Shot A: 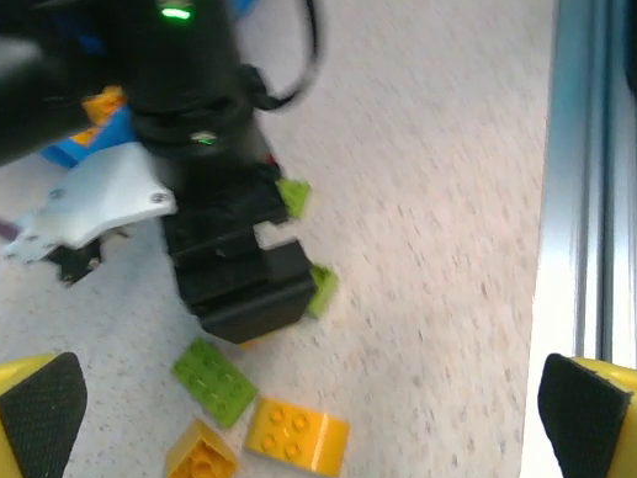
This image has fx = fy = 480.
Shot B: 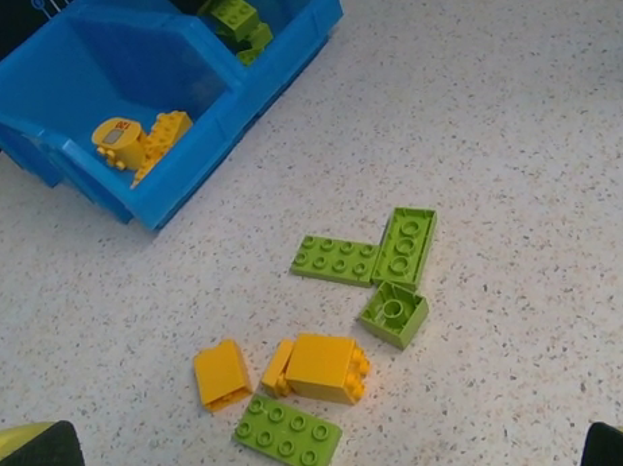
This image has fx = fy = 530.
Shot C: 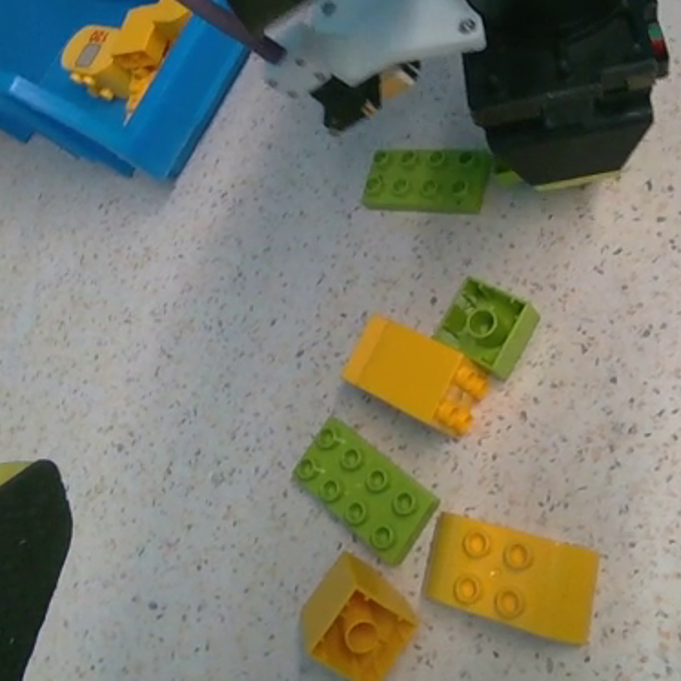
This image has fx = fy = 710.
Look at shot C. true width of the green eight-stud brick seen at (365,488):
3.2 cm
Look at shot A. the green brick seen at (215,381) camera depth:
32.9 cm
